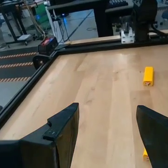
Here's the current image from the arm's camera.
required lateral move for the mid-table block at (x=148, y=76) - Right.
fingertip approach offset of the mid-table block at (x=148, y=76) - 29.2 centimetres.
